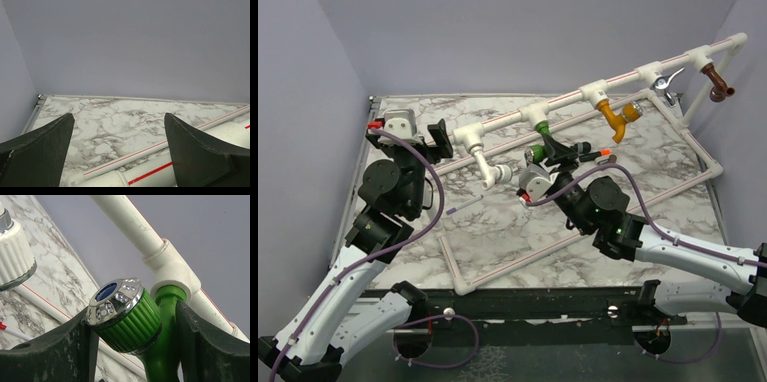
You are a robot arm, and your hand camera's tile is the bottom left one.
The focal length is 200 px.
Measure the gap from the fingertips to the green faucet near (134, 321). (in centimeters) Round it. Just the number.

4

